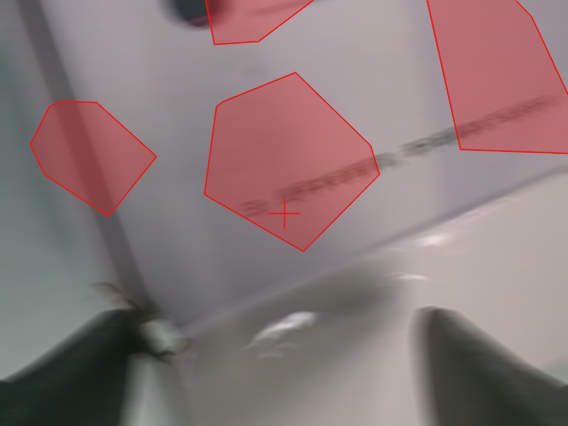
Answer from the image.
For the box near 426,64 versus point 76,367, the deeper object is the box near 426,64.
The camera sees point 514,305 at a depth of 165 millimeters.
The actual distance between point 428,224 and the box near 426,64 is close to 35 millimeters.
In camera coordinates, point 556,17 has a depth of 160 millimeters.
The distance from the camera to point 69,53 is 123 millimeters.
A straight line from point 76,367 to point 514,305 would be 106 millimeters long.
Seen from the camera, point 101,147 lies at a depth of 123 millimeters.
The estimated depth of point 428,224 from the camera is 142 millimeters.
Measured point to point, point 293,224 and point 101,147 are 38 millimeters apart.
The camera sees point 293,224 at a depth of 133 millimeters.
